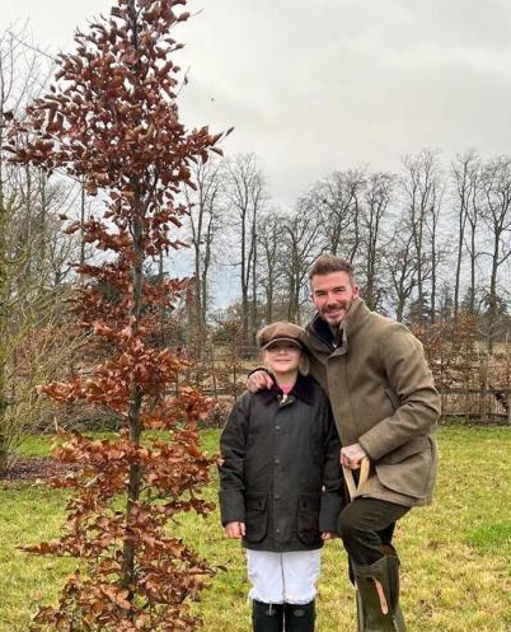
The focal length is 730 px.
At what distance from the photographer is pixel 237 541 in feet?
26.0

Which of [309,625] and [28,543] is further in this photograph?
[28,543]

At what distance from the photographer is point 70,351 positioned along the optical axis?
11612 mm

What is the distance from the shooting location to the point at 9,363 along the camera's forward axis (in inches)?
462

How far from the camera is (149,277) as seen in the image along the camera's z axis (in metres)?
4.45

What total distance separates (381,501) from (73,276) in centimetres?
967

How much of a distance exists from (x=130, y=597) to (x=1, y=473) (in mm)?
8993

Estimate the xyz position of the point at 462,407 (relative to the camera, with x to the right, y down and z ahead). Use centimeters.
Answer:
(547, 242, 1971)

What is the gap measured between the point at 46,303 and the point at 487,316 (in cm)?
3116

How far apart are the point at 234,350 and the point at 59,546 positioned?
652 inches

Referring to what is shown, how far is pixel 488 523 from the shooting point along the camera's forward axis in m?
8.33

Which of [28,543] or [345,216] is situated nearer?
[28,543]

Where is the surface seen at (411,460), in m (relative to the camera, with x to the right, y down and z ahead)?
(0.75, 0.70, 3.59)

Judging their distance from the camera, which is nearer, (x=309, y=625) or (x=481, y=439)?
(x=309, y=625)

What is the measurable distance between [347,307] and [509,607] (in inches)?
129

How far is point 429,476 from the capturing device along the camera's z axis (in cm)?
362

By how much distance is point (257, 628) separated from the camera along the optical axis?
3.91m

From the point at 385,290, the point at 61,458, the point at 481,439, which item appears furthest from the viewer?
the point at 385,290

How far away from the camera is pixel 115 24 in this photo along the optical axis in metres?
3.60

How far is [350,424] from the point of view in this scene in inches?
145

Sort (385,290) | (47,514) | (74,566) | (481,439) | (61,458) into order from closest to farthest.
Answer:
(61,458), (74,566), (47,514), (481,439), (385,290)

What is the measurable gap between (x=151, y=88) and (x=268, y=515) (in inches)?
87.7

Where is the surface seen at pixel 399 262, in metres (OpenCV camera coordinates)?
(7.85, -2.92, 40.15)
